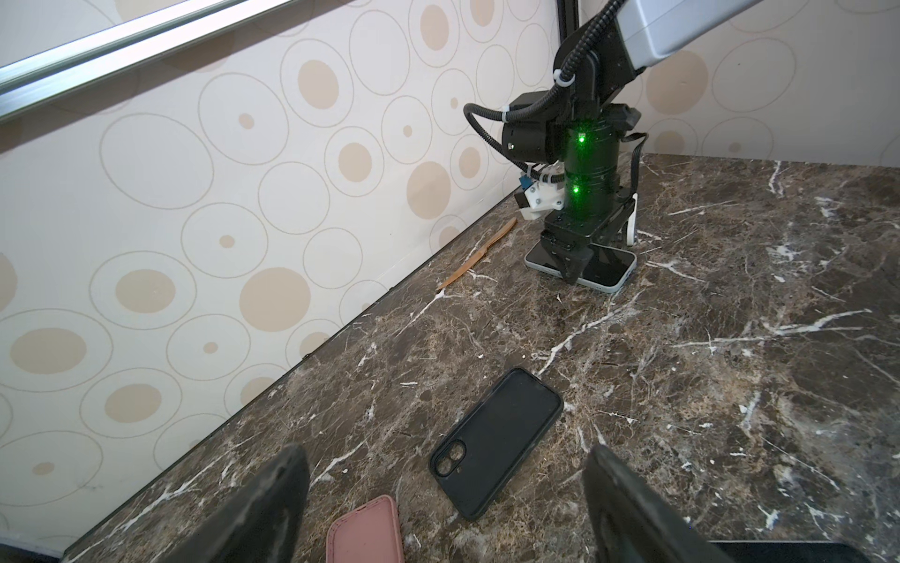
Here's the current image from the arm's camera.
**Question:** what side of the pink case seen at (363, 534) is the gripper on, horizontally speaking, in this image?
**Answer:** right

**Question:** If the robot picked up the pink case seen at (363, 534) and carried it over to the black phone case seen at (511, 419), would it move up or down in the image?
**Answer:** up

**Question:** Using the pink case seen at (363, 534) as the anchor, say whether the black phone case seen at (511, 419) is right or left of it in the image.
**Answer:** right

**Question:** Quick check: if the gripper pushes 3.1in straight ahead, do the fingertips go beyond the pink case seen at (363, 534)? Return a boolean.
**Answer:** False

**Question:** Moving the gripper 10in ahead, are its fingertips left short of the black phone case seen at (511, 419)? Return a boolean.
**Answer:** False

